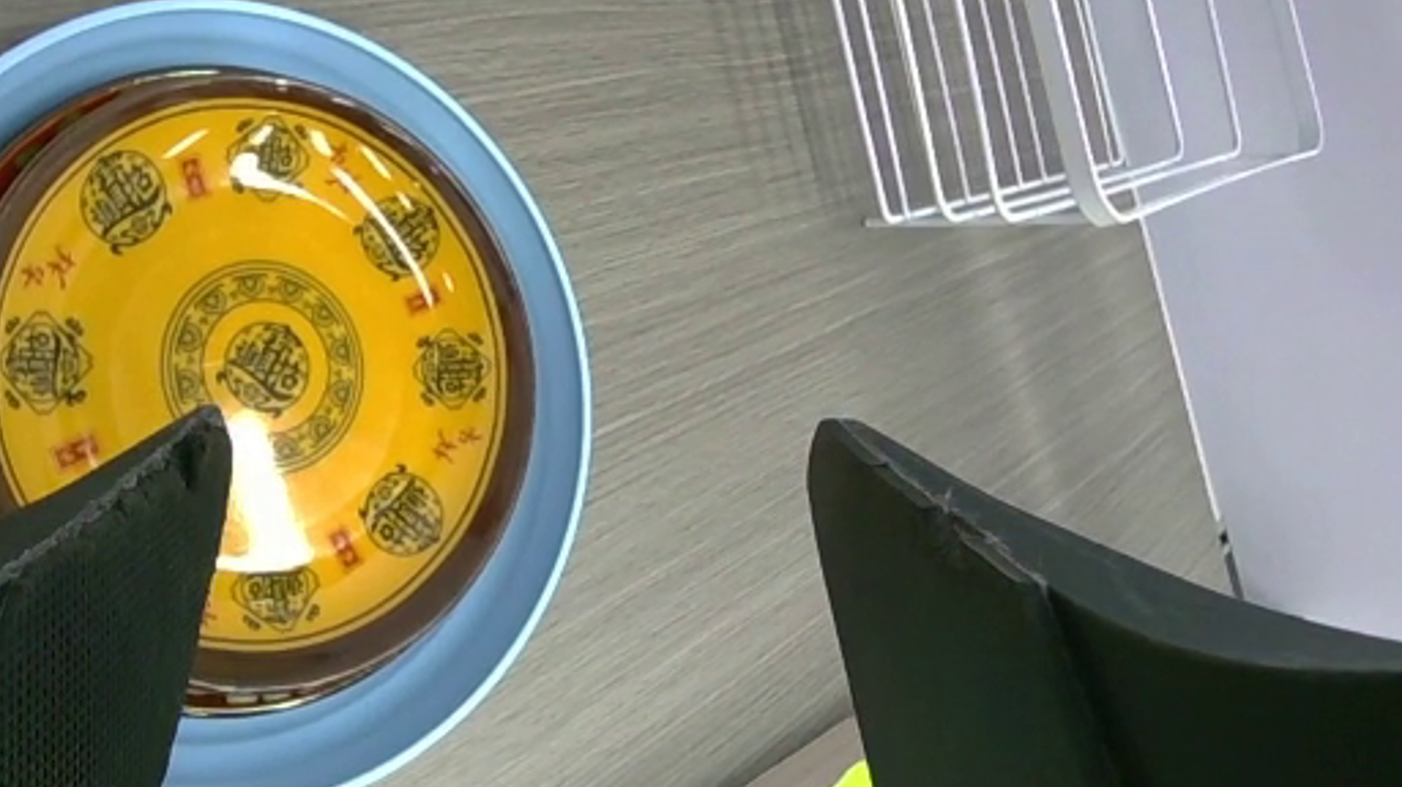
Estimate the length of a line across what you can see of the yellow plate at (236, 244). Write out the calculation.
Real span ~ 15.1 cm
Edges: (17, 187), (488, 552)
Span in the image = sqrt((488 - 17)**2 + (552 - 187)**2) = 596 px
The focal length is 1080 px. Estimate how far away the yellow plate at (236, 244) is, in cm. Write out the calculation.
Distance from the camera = focal length * real span / span in the image = 1080 * 15.1 / 596 = 27.4 cm
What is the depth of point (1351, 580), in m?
0.73
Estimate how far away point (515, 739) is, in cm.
32.2
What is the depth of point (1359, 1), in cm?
66.0
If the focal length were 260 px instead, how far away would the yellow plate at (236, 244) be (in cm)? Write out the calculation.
Distance from the camera = focal length * real span / span in the image = 260 * 15.1 / 596 = 6.6 cm
